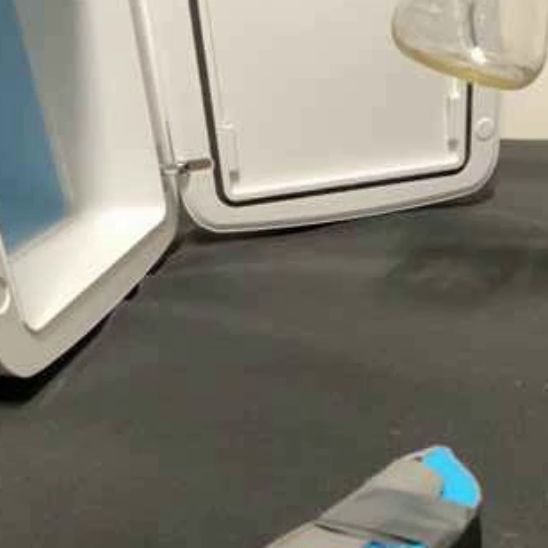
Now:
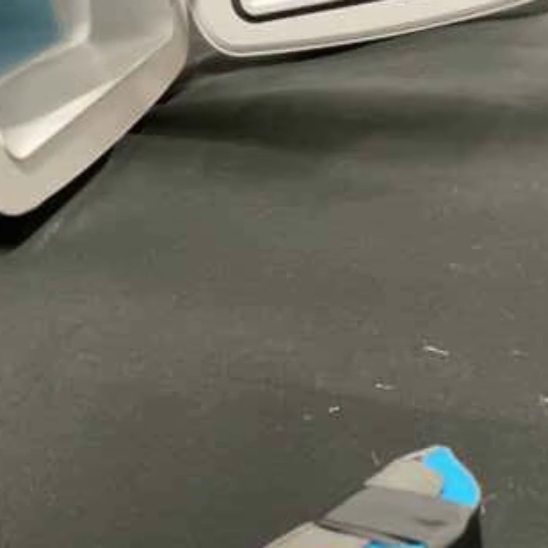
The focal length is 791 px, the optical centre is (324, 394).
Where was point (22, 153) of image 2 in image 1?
[37, 325]
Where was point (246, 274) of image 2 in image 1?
[221, 432]
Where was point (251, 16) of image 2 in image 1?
[232, 202]
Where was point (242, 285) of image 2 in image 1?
[218, 441]
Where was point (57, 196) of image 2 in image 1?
[61, 359]
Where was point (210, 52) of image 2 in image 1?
[195, 230]
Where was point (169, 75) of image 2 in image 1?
[159, 250]
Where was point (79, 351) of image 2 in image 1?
[80, 497]
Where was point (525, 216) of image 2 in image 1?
[450, 388]
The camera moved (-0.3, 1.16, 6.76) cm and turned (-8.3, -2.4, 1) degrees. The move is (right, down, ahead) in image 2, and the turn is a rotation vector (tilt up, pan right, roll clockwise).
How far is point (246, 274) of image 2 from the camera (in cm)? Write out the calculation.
Match in image 1: (221, 432)
Lens distortion: small
Without the rotation = (221, 432) rotated by (8.3, 2.4, -1) degrees = (254, 319)
Parallax in y = 319 - 274 = 45 px
Pixels from centre = 319 - 394 = -75 px
Depth = (focal length × move down - pixels from centre × move ahead) / parallax = (791 × 1.16 - (-75) × 6.76) / 45 = (917.56 - (-507)) / 45 = 1424.56 / 45 = 31.7 cm
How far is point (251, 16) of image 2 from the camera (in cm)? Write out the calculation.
Match in image 1: (232, 202)
Lens distortion: too large to triangulate
Estimated depth ≈ 52.6 cm
